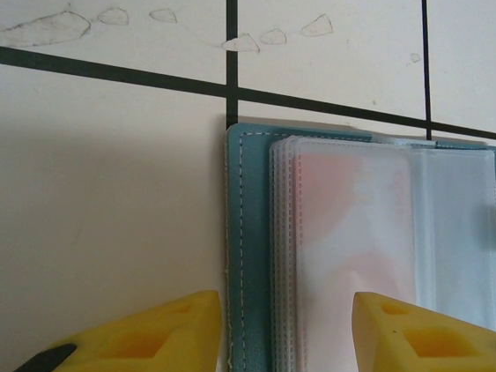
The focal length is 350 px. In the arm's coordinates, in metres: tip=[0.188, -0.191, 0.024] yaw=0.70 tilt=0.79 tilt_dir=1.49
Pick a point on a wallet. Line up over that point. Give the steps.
Wallet: at (337, 214)
Where the gripper would land: (269, 302)
Offset right in the image ~ 0.022 m
Offset up in the image ~ 0.026 m
Image right, in the arm's axes = (cos(yaw), sin(yaw)) = (cos(0.70), sin(0.70)) = (0.765, 0.644)
Image up, in the arm's axes = (-sin(yaw), cos(yaw)) = (-0.644, 0.765)
Move = offset right * image right + offset up * image up = 0.022 * (0.765, 0.644) + 0.026 * (-0.644, 0.765) = (0.000, 0.034) m
New position = tip + move = (0.188, -0.191) + (0.000, 0.034) = (0.188, -0.157) m
Distance to move = sqrt(0.000**2 + 0.034**2) = 0.034 m
Lined up before the move (within 0.02 m)? 0.034 >= 0.02, so no
